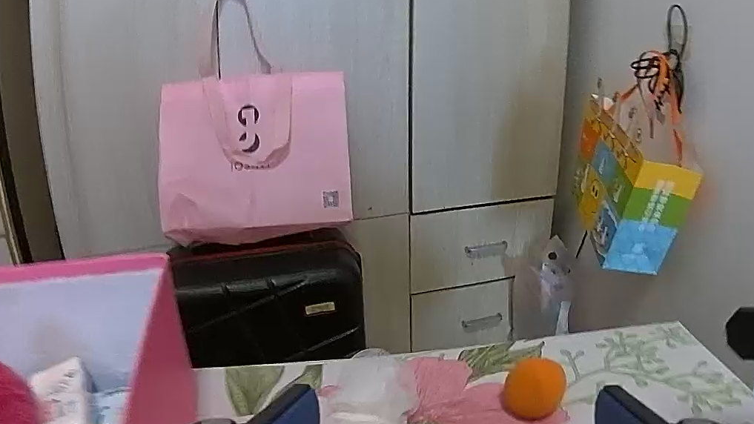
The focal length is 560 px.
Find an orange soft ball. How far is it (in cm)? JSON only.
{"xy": [534, 388], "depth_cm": 35.7}
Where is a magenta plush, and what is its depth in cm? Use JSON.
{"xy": [1, 412], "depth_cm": 21.6}
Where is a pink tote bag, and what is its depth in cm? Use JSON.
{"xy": [255, 156], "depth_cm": 82.9}
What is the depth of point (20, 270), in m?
0.285
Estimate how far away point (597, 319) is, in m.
1.120
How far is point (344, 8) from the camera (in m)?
0.891
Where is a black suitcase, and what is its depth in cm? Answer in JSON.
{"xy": [271, 302], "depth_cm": 82.3}
